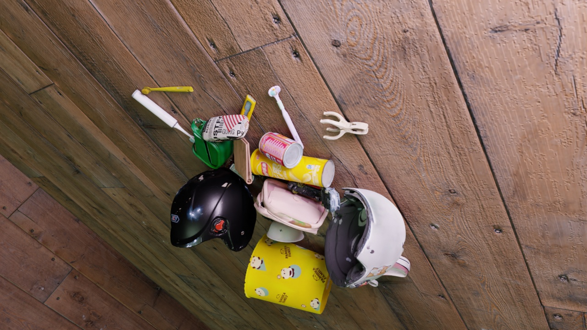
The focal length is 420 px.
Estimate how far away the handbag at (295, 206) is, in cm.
108.5
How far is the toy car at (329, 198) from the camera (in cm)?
103.6
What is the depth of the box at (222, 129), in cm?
105.0
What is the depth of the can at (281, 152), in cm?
102.0
